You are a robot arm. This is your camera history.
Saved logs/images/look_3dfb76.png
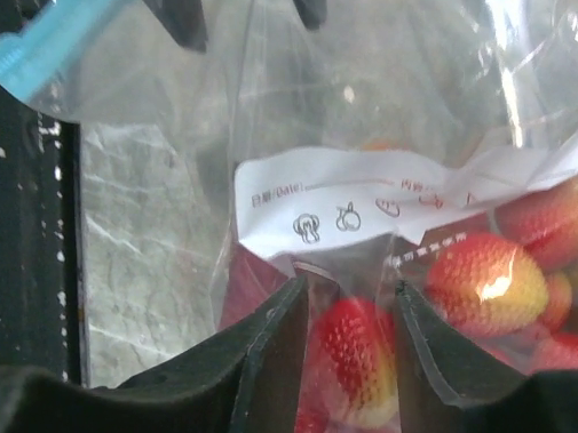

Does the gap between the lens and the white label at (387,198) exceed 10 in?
No
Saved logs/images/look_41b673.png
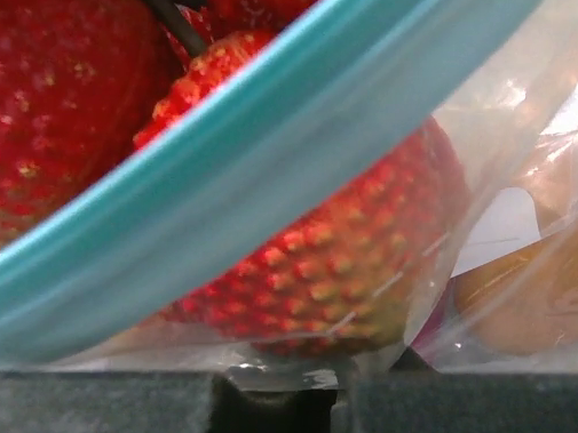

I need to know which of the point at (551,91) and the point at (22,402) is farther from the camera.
The point at (551,91)
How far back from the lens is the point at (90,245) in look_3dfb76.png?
10.2 in
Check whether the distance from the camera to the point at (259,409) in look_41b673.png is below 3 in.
Yes
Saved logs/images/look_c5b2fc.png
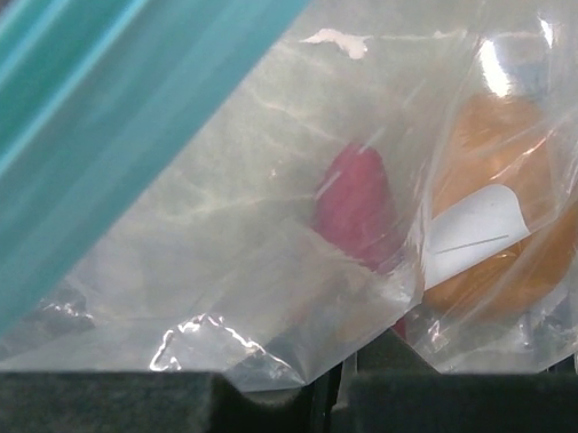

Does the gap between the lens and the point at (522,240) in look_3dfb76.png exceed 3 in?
Yes
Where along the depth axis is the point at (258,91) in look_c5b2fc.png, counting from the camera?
10.2 in
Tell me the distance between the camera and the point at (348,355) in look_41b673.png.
3.3 in
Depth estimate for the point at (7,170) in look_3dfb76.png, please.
10.5 in
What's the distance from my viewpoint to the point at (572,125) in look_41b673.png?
8.7 in
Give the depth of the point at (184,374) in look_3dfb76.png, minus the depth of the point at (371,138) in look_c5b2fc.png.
-6.3 in
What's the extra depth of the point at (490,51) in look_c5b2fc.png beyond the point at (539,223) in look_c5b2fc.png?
2.5 in
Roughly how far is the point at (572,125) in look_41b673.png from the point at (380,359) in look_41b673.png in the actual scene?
7.7 in
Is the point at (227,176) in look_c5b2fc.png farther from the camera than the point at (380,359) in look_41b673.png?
Yes
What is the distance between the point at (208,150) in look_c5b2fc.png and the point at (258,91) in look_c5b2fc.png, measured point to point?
1.5 in
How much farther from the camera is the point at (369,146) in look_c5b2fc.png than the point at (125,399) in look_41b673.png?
8.1 in
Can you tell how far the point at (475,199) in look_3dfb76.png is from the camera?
6.5 in
